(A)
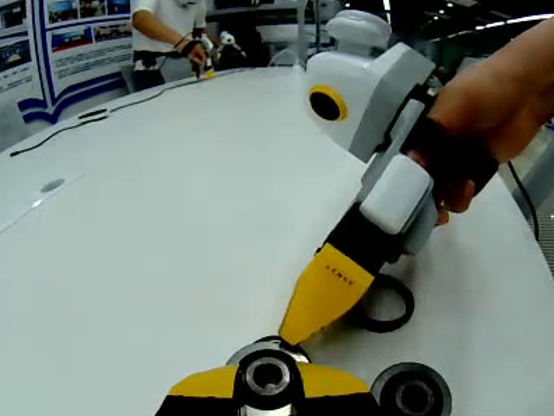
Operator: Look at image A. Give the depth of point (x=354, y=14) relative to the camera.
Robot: 14.8 centimetres
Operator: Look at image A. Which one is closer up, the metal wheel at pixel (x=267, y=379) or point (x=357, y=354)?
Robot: the metal wheel at pixel (x=267, y=379)
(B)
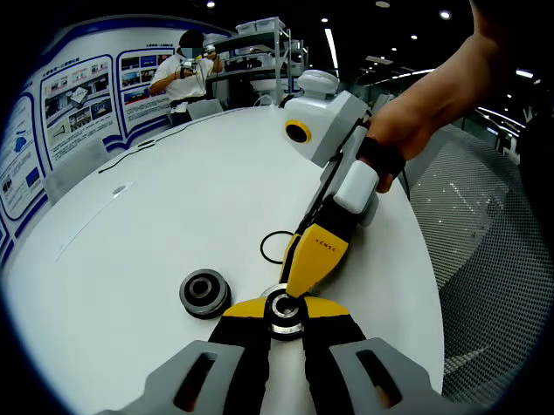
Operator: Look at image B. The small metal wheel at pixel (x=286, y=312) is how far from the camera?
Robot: 11.4 centimetres
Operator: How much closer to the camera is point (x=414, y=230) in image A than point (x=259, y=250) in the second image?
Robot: 5.2 centimetres
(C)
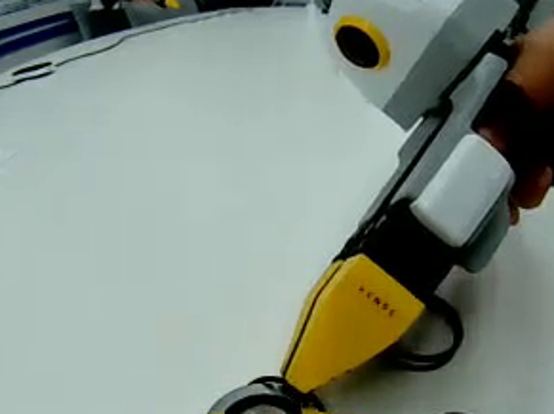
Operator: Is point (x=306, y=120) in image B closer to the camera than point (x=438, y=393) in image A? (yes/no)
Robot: no
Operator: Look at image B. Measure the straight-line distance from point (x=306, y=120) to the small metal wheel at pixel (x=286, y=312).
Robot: 15.4 centimetres
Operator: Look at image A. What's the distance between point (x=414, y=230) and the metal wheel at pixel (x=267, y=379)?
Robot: 9.8 centimetres
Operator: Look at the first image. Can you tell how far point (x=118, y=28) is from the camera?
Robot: 188.9 centimetres
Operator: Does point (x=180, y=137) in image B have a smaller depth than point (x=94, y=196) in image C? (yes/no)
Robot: no
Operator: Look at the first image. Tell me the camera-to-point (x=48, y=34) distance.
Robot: 133.4 centimetres
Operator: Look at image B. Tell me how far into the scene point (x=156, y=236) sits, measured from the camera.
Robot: 20.2 centimetres
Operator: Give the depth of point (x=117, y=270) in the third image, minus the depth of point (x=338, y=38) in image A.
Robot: 4.8 centimetres
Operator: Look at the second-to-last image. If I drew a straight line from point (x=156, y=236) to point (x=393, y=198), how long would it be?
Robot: 34.6 centimetres
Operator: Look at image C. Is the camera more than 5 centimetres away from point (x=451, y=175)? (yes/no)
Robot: yes
